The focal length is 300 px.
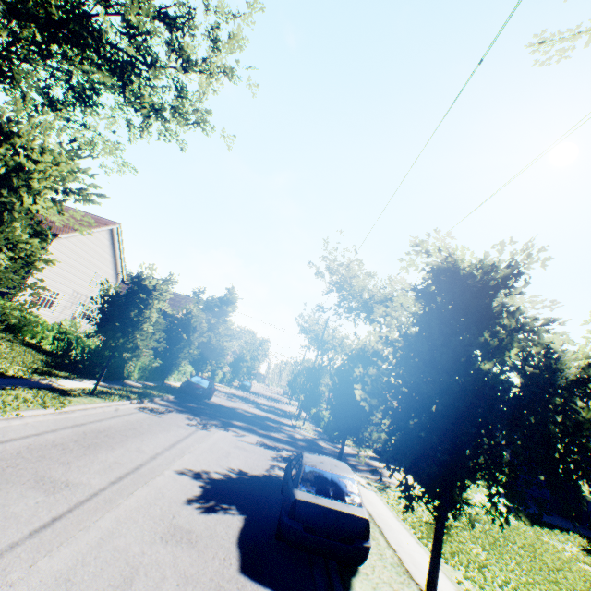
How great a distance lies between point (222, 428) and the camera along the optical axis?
52.0 feet

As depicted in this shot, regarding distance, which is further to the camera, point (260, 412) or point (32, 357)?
point (260, 412)

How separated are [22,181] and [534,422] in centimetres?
1118

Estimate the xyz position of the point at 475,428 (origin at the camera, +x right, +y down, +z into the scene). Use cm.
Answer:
(309, 228, 508)

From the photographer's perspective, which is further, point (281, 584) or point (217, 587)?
point (281, 584)

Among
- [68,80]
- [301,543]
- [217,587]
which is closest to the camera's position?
[217,587]

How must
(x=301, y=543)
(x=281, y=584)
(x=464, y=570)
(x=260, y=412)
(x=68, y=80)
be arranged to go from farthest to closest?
(x=260, y=412)
(x=68, y=80)
(x=464, y=570)
(x=301, y=543)
(x=281, y=584)

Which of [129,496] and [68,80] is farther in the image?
[68,80]

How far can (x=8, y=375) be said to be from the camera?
11.5 meters

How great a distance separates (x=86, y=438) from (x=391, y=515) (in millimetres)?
10409

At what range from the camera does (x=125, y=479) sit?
22.4 ft

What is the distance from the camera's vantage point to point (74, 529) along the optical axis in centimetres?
471

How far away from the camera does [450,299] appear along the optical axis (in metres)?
5.73

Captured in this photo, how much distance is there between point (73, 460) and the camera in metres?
6.91

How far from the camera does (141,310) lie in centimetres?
1376

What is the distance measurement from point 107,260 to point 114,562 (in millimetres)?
32200

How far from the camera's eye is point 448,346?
5445mm

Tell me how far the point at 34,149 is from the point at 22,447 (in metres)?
7.34

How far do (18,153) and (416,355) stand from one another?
10.4 metres

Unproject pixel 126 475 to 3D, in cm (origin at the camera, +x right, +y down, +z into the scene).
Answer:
(-404, 431, 709)

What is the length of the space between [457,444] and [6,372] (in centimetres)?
1589

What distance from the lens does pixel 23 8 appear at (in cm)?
790

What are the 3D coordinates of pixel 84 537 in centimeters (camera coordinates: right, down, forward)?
(-329, 378, 461)
